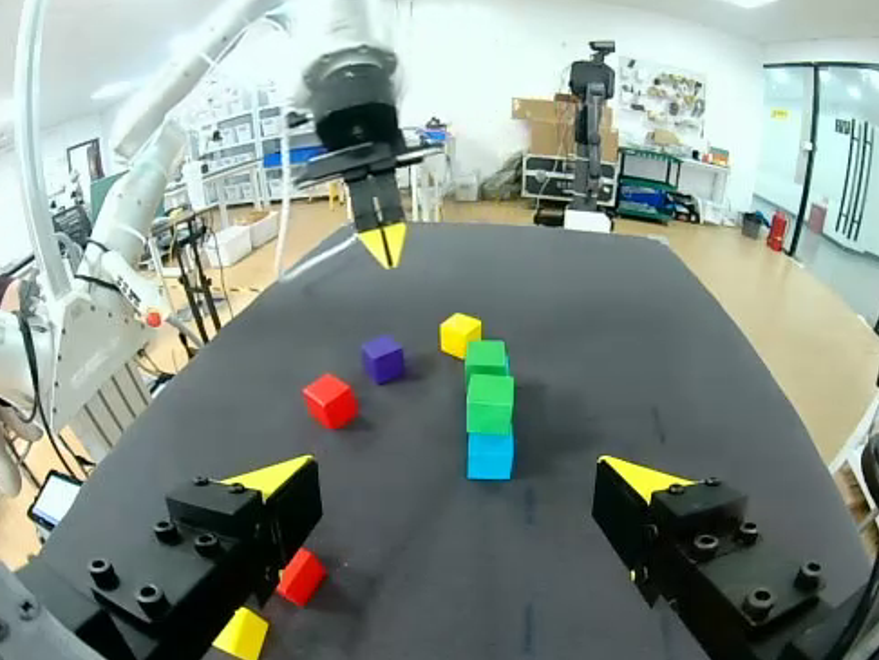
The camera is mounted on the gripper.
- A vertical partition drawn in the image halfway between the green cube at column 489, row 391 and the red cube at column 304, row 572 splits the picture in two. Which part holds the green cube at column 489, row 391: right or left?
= right
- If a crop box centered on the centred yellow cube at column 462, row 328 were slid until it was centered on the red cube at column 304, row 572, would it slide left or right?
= left
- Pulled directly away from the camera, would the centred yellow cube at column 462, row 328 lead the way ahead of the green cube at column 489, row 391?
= yes
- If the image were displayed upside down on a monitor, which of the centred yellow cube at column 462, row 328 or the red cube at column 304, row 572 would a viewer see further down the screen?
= the centred yellow cube
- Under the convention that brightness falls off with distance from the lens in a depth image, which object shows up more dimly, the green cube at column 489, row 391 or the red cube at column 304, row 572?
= the green cube
